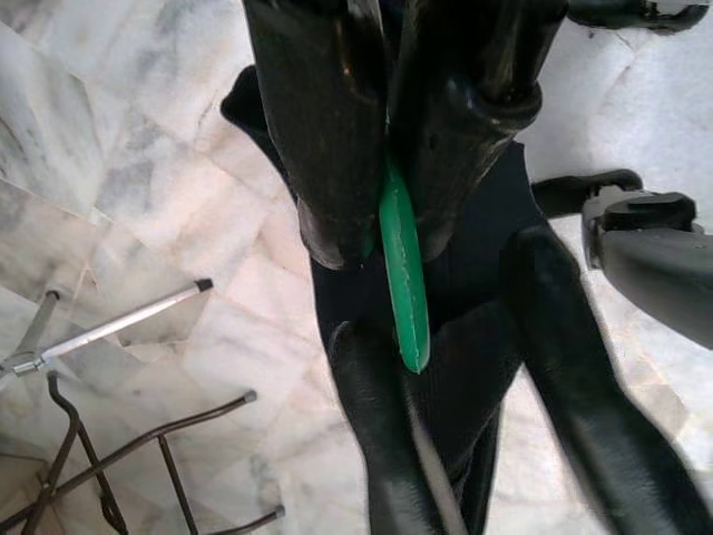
- At what distance from the camera does the spot at column 374, row 361 appear (cm)? Number only.
= 9.1
- At what distance from the camera does the spot at column 390, row 234 appear (cm)? Number only.
= 7.2
- At what distance from the camera does the spot at column 72, row 311 appear (cm)? Number only.
= 108.0
- At what distance from the camera does the spot at column 114, row 68 appear (cm)? Number only.
= 82.7
- At what distance from the camera does the spot at column 274, row 309 appear (cm)? Number only.
= 95.3
